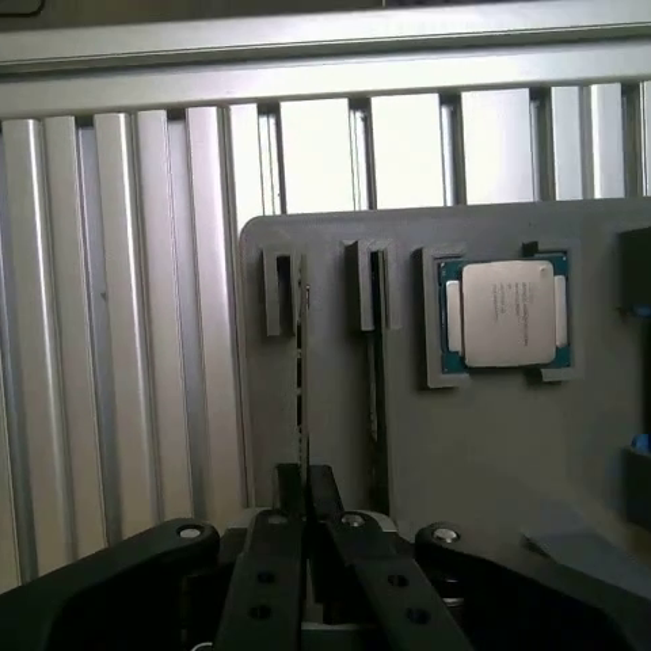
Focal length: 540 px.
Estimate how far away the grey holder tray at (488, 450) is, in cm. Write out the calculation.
True size ≈ 17.0 cm
Opposite edges: (247, 377), (642, 363)
Size in pixels = √((642 − 247)² + (377 − 363)²) = 395 px
Distance = focal length × true size / size in pixels = 540 × 17.0 / 395 = 23.2 cm
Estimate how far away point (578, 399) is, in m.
0.23
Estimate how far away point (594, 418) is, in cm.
22.8
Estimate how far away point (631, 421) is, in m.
0.23
